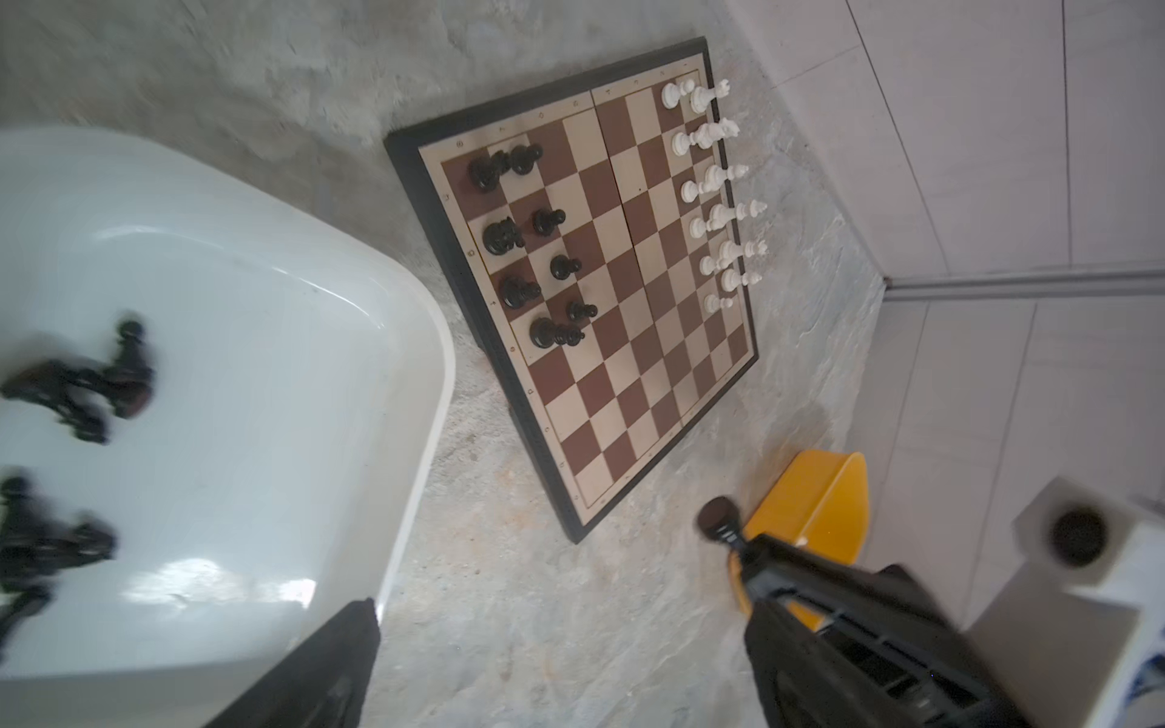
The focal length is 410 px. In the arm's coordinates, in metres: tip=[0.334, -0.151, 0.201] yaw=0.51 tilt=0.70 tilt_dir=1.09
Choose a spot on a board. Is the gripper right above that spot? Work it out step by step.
Board: at (608, 398)
Where the gripper would land: (402, 474)
Error right in the image ≈ 0.172 m
Error up in the image ≈ 0.018 m
Image right, in the arm's axes = (cos(yaw), sin(yaw)) = (cos(0.51), sin(0.51)) = (0.873, 0.488)
Image up, in the arm's axes = (-sin(yaw), cos(yaw)) = (-0.488, 0.873)
Move = error right × image right + error up × image up = 0.172 × (0.873, 0.488) + 0.018 × (-0.488, 0.873) = (0.141, 0.100) m
Goal = tip + move = (0.334, -0.151) + (0.141, 0.100) = (0.475, -0.051) m
Distance to move = √(0.141² + 0.100²) = 0.173 m
Lined up (within 0.02 m)? 0.173 ≥ 0.02, so no
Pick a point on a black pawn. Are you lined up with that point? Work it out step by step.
Black pawn: at (548, 218)
Where the gripper would land: (402, 474)
Error right in the image ≈ 0.102 m
Error up in the image ≈ 0.135 m
Image right, in the arm's axes = (cos(yaw), sin(yaw)) = (cos(0.51), sin(0.51)) = (0.873, 0.488)
Image up, in the arm's axes = (-sin(yaw), cos(yaw)) = (-0.488, 0.873)
Move = error right × image right + error up × image up = 0.102 × (0.873, 0.488) + 0.135 × (-0.488, 0.873) = (0.023, 0.168) m
Goal = tip + move = (0.334, -0.151) + (0.023, 0.168) = (0.357, 0.017) m
Distance to move = √(0.023² + 0.168²) = 0.170 m
Lined up (within 0.02 m)? 0.170 ≥ 0.02, so no
